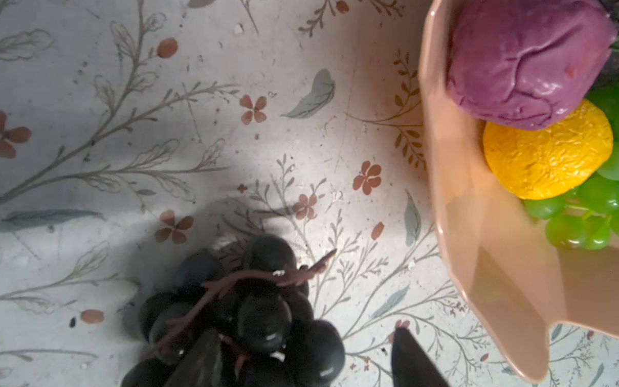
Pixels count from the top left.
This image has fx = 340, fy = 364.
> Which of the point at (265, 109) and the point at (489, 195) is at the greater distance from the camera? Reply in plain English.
The point at (489, 195), by depth.
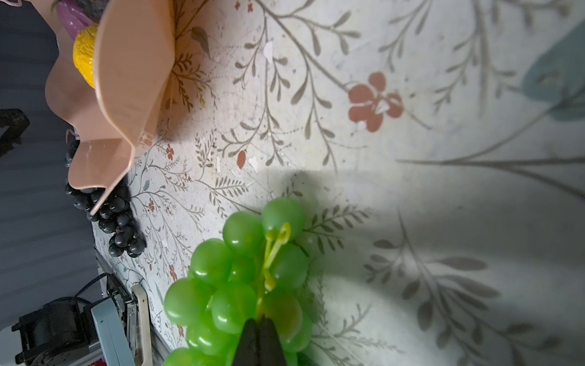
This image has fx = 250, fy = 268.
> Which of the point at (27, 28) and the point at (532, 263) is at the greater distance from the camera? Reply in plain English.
The point at (27, 28), by depth.
